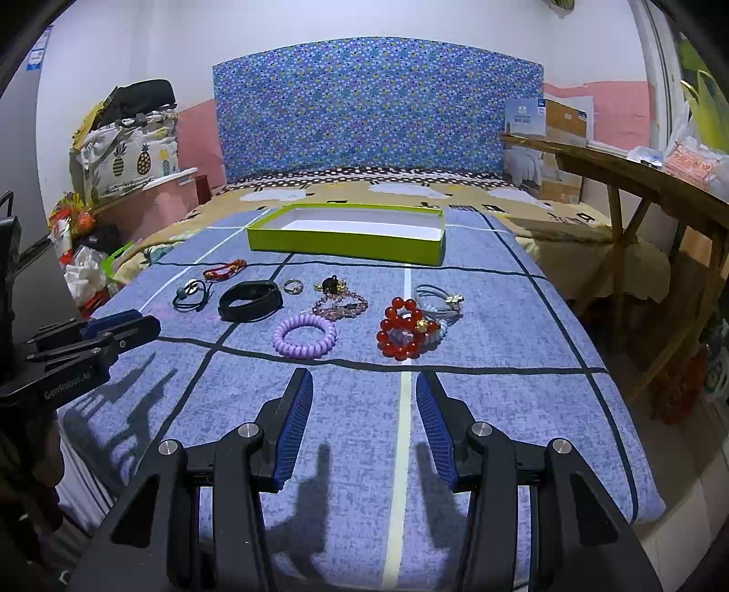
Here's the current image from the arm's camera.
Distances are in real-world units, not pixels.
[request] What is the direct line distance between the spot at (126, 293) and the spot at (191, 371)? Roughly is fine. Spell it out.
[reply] Twenty-five centimetres
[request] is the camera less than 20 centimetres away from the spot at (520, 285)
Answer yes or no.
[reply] No
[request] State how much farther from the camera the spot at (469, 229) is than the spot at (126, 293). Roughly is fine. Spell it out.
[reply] Fifteen centimetres
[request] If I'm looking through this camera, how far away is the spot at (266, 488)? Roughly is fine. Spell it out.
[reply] Six centimetres
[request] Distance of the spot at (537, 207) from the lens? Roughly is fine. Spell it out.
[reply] Ninety-four centimetres
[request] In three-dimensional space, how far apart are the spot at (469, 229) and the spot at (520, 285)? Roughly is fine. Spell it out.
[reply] Nineteen centimetres
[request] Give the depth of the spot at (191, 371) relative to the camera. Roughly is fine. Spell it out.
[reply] Nineteen centimetres
